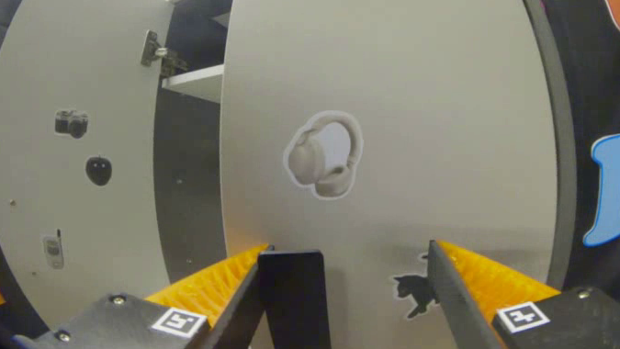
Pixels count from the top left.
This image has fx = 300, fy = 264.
**Can you tell how far pixel [330, 49] is from the camera? Round it.**
Estimated at 0.16 meters.

**From the camera, how far is pixel [219, 326]? Round it.**
The camera is 0.09 meters from pixel [219, 326].

**Tell me how far into the scene pixel [487, 213] sits, measured from the camera. Round it.**
I'd say 0.17 meters.

